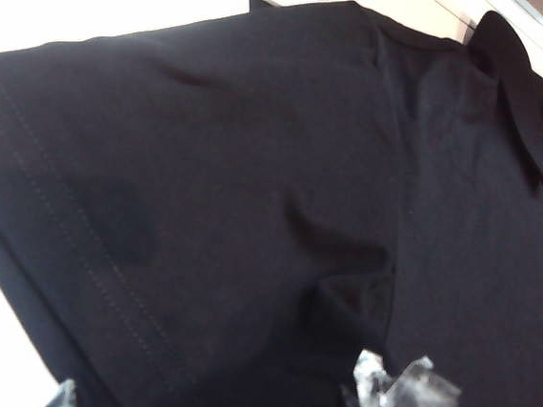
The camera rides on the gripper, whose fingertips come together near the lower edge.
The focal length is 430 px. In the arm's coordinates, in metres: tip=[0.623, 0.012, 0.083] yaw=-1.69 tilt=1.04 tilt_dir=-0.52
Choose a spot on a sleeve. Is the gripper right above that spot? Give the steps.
Sleeve: at (125, 239)
Where the gripper would land: (159, 404)
Gap right in the picture ≈ -0.016 m
Gap up in the picture ≈ 0.041 m
Picture right, in the arm's axes = (cos(yaw), sin(yaw)) = (cos(-1.69), sin(-1.69)) = (-0.119, -0.993)
Picture up, in the arm's axes = (-sin(yaw), cos(yaw)) = (0.993, -0.119)
Move = gap right × picture right + gap up × picture up = -0.016 × (-0.119, -0.993) + 0.041 × (0.993, -0.119) = (0.043, 0.011) m
Goal = tip + move = (0.623, 0.012) + (0.043, 0.011) = (0.666, 0.023) m
Length of the move = √(0.043² + 0.011²) = 0.044 m
Lined up (within 0.02 m)? 0.044 ≥ 0.02, so no
